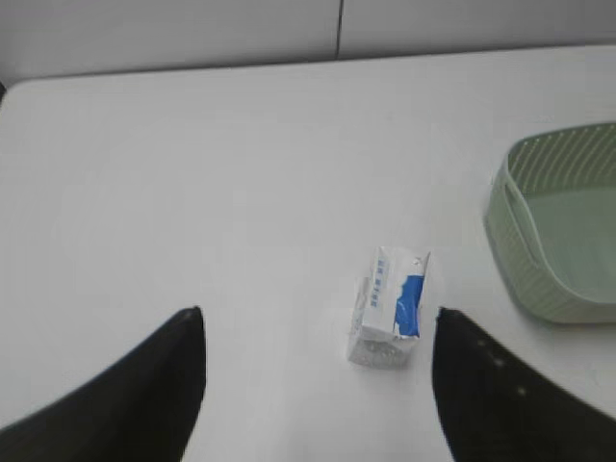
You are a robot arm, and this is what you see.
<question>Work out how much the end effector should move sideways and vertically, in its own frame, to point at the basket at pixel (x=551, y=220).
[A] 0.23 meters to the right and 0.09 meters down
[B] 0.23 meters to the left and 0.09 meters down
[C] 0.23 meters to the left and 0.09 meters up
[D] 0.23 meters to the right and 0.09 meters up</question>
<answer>A</answer>
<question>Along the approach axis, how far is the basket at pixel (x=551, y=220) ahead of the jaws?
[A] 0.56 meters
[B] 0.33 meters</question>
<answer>B</answer>
